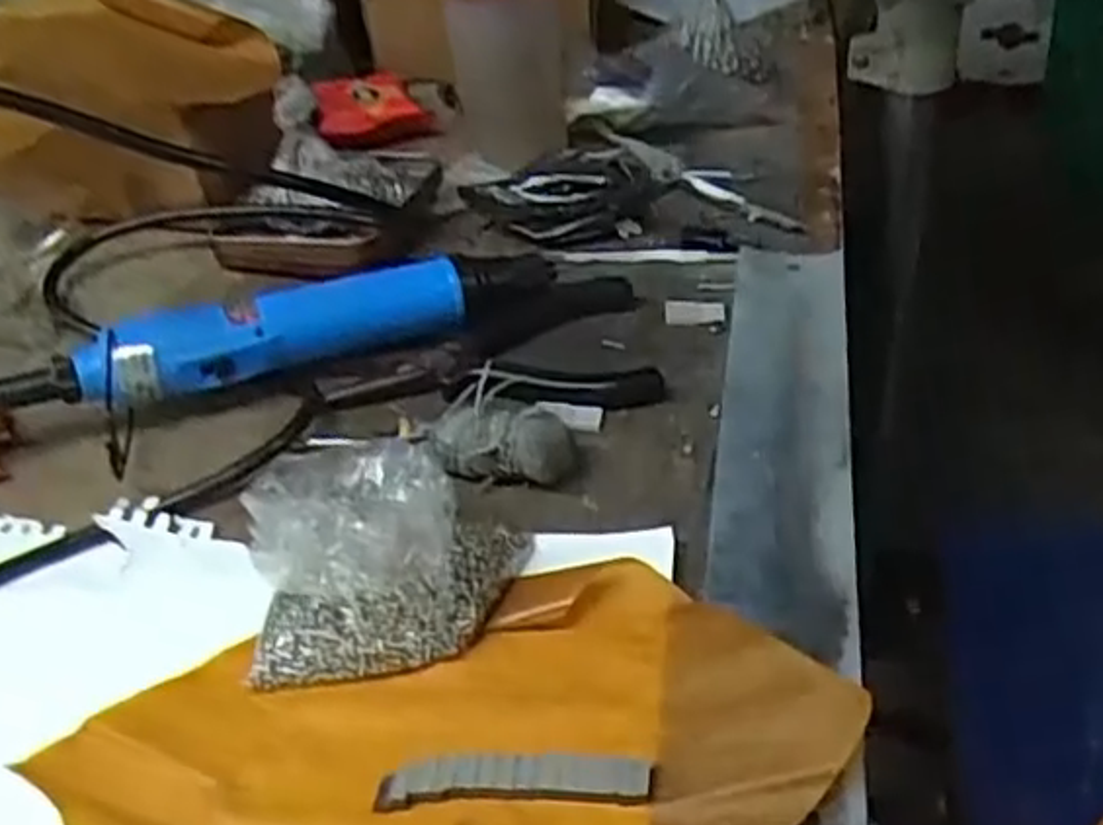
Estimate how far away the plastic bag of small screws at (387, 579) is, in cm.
38.1
